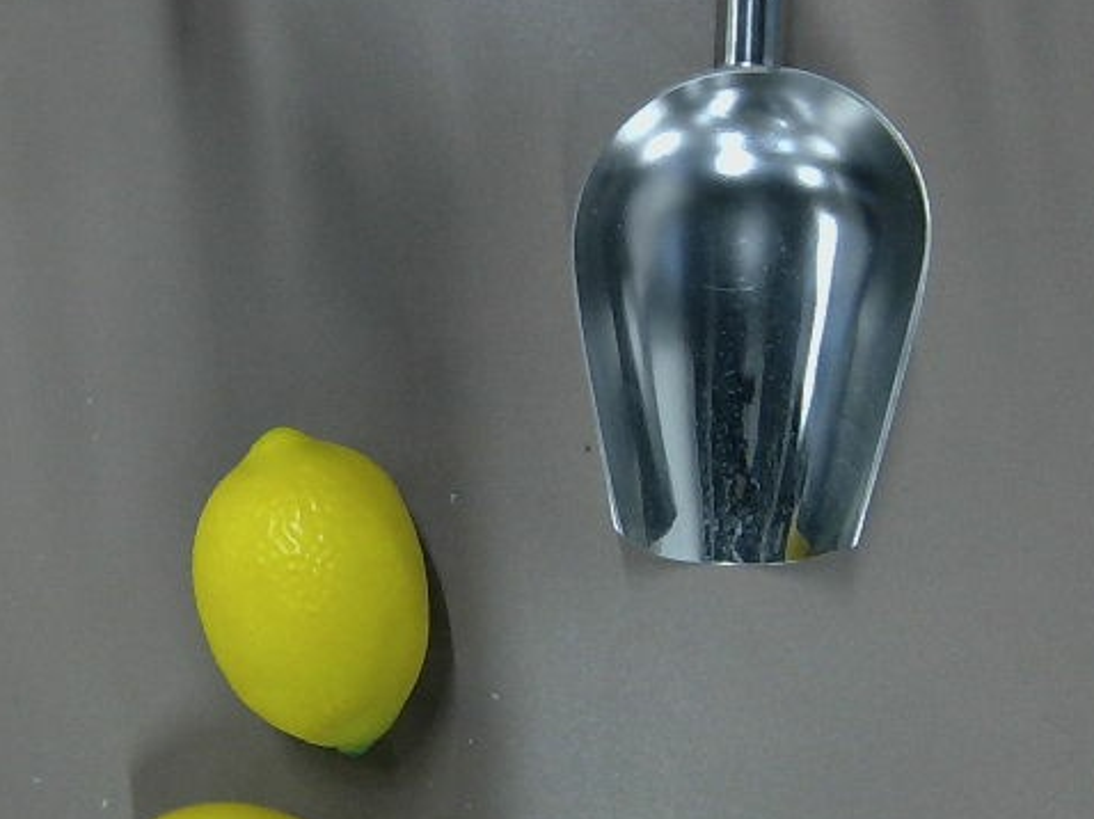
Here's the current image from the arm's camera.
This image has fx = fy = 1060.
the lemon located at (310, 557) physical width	69 mm
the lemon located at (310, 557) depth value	282 mm
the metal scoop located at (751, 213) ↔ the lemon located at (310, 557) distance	152 mm
